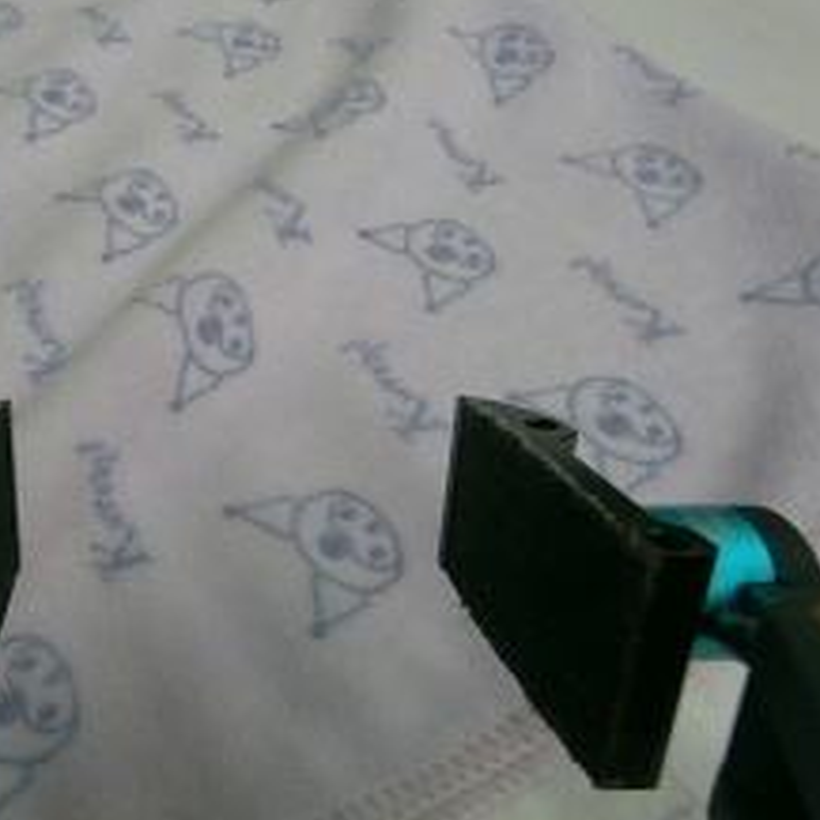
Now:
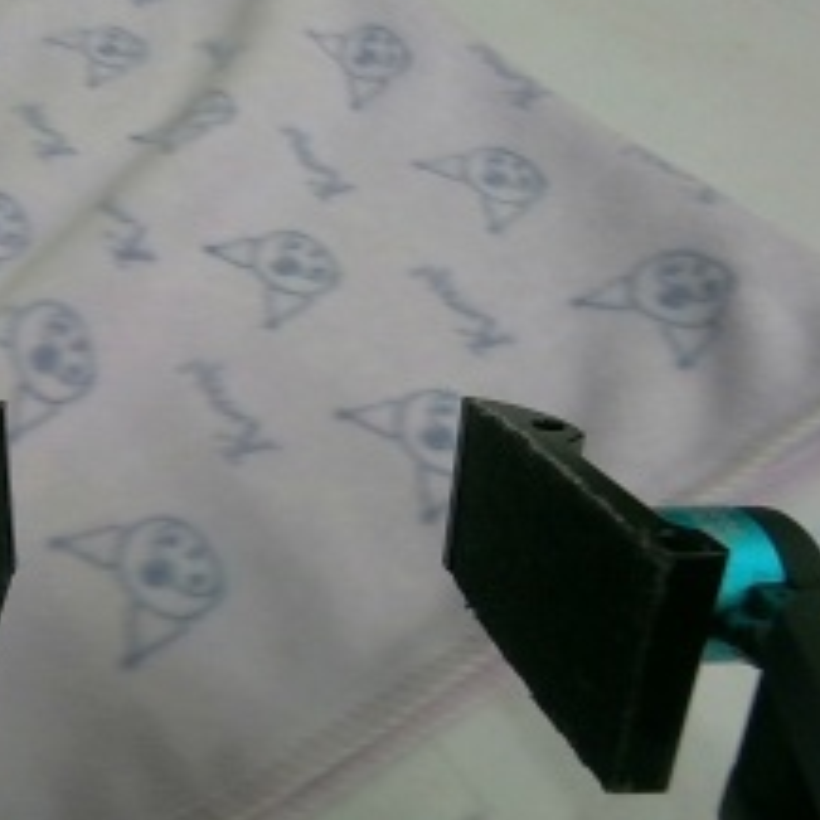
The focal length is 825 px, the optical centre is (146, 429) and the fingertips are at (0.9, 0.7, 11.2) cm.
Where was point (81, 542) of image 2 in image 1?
[256, 511]
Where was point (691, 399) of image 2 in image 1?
out of view
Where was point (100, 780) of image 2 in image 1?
[297, 748]
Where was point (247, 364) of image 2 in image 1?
[410, 345]
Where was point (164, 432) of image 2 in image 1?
[331, 407]
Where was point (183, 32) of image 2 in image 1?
[316, 28]
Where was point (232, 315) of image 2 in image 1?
[391, 298]
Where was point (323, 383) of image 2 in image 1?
[489, 366]
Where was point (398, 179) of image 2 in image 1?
[549, 173]
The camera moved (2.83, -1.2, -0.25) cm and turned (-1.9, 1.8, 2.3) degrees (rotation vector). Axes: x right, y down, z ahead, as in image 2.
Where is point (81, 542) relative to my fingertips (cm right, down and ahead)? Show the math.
Match in image 1: (256, 511)
Lens distortion: small
Corrected for the turn = (256, 511) rotated by (1.9, -1.8, -2.3) degrees = (232, 479)
Disparity in x = 232 - 81 = 151 px
Pixels from centre = 232 - 146 = 86 px
Depth = (focal length × move right - pixels from centre × move ahead) / disparity = (825 × 2.83 - 86 × (-0.25)) / 151 = (2334.75 - (-21.5)) / 151 = 2356.25 / 151 = 15.6 cm
Right of the camera = (x - centre x) × depth / focal length = (81 - 146) × 15.6 / 825 = -1.2 cm
Down from the camera = (y - centre y) × depth / focal length = (542 - 429) × 15.6 / 825 = 2.1 cm
From the fingertips = (right, down, depth) - fingertips = (-1.2, 2.1, 15.6) - (0.9, 0.7, 11.2) = (-2.1, 1.4, 4.4) cm
Between the fingers? no
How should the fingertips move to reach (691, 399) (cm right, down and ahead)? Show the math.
Match in image 1: out of view, so can't triangulate
Estimated depth ≈ 16.9 cm
Right of the camera = (x - centre x) × depth / focal length = (691 - 146) × 16.9 / 825 = 11.2 cm
Down from the camera = (y - centre y) × depth / focal length = (399 - 429) × 16.9 / 825 = -0.6 cm
From the fingertips = (right, down, depth) - fingertips = (11.2, -0.6, 16.9) - (0.9, 0.7, 11.2) = (10.3, -1.3, 5.7) cm
Between the fingers? no
